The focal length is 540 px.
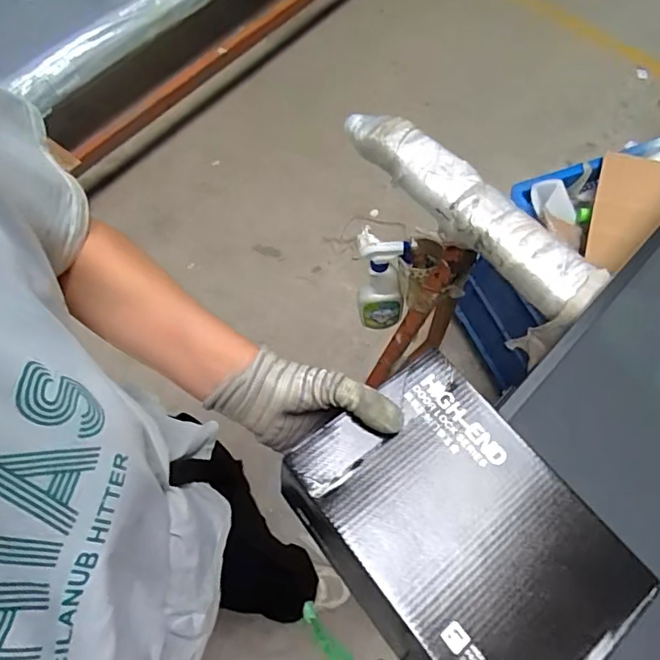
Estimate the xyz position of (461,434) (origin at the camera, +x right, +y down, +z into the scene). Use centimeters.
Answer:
(9.8, 7.7, 39.8)

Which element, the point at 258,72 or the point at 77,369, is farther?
the point at 258,72

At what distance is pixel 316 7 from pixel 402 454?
219.6 centimetres

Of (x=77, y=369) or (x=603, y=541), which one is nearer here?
(x=77, y=369)

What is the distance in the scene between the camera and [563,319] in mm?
697

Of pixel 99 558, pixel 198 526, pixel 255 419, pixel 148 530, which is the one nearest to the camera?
pixel 99 558

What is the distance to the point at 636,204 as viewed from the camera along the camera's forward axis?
115.9 cm

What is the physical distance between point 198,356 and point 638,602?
0.345 metres

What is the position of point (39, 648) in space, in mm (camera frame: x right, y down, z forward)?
(-139, 152, 256)

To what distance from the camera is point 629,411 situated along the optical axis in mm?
649

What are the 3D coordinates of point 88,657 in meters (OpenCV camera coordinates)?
(-0.127, 0.173, 0.282)

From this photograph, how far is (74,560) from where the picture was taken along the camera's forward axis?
0.278 m

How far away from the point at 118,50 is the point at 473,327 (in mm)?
1292

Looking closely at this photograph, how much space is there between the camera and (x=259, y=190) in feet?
5.878

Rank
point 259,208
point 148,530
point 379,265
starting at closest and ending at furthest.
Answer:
1. point 148,530
2. point 379,265
3. point 259,208

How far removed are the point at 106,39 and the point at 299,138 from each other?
0.698 m

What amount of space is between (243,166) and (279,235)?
30.0cm

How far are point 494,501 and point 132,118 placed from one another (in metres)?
1.797

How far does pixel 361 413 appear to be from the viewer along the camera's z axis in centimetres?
38.7

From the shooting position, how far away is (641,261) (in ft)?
2.283

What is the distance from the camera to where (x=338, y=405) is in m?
0.393

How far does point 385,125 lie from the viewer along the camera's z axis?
2.627 feet

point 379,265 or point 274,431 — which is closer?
point 274,431
